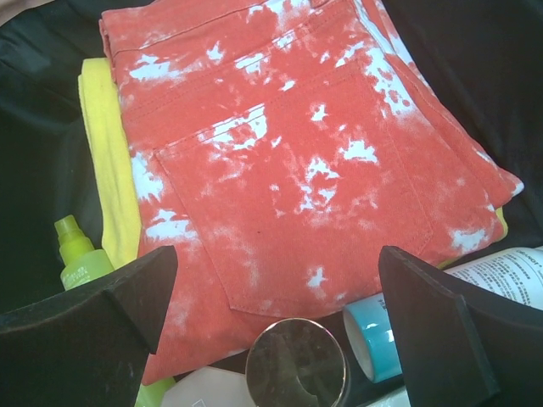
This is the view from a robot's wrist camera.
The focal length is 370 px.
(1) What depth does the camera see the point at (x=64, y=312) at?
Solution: 3.2 in
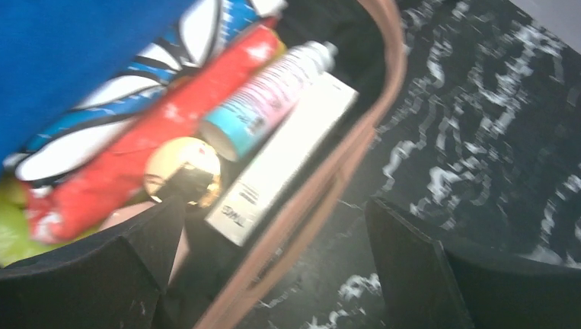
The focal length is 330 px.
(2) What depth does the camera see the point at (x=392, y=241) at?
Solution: 4.6 in
